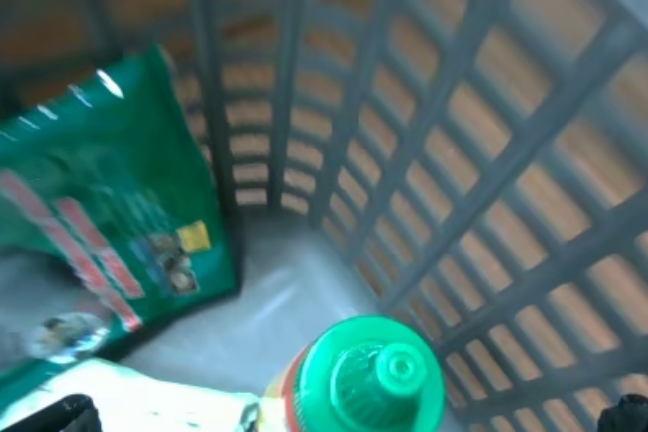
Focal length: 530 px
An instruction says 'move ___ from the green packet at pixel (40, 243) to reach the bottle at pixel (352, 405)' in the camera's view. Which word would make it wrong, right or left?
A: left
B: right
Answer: A
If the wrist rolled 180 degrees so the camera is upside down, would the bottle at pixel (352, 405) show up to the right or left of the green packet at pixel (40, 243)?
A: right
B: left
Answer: B
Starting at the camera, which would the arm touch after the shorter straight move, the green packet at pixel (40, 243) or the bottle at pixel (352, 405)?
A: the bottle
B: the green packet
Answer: A
